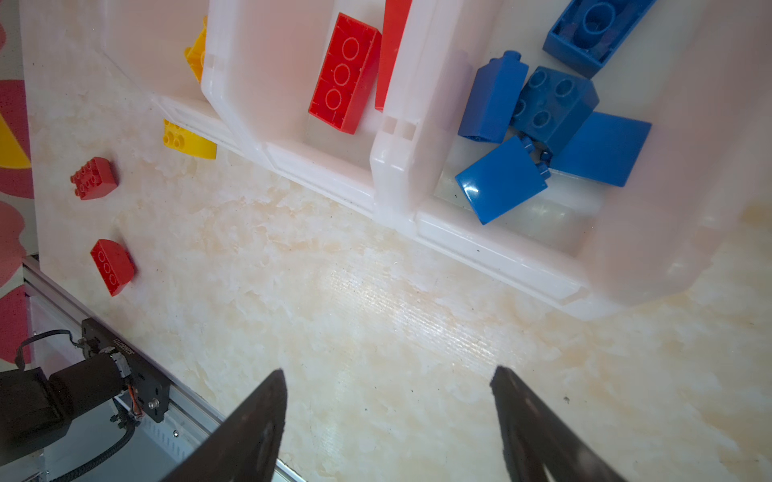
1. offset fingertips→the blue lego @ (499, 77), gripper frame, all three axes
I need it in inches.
2.4 inches to the right, then 3.6 inches up, then 3.9 inches forward
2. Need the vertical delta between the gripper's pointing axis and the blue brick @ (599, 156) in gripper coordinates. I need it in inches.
2.2 inches up
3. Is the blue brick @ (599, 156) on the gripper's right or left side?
Right
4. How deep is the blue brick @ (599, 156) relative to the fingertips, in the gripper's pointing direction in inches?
3.3 inches
